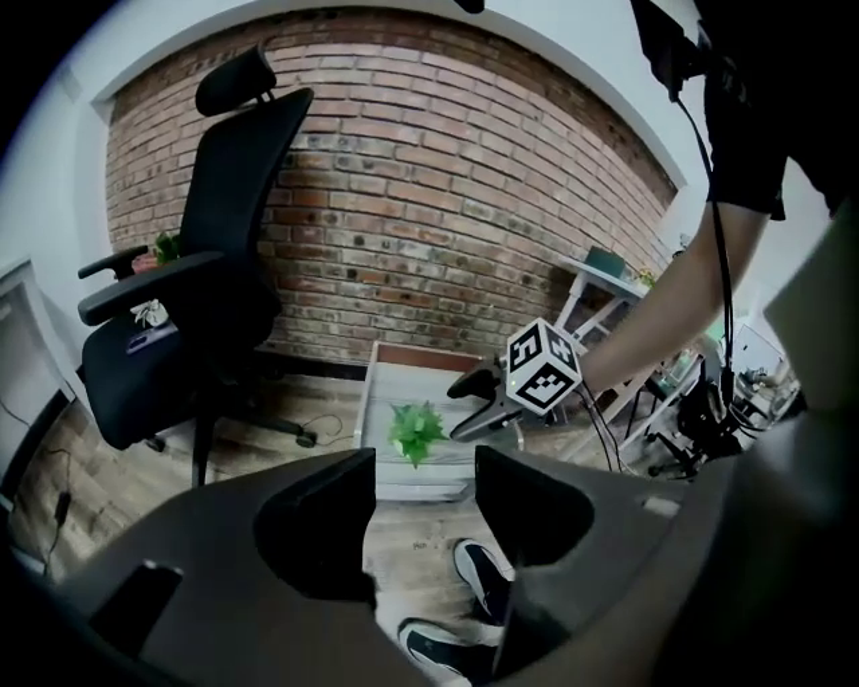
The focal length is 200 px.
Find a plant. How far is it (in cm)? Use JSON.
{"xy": [418, 430], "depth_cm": 32.2}
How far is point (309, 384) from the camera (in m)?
0.831
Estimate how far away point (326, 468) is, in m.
0.061
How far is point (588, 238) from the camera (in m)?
0.676
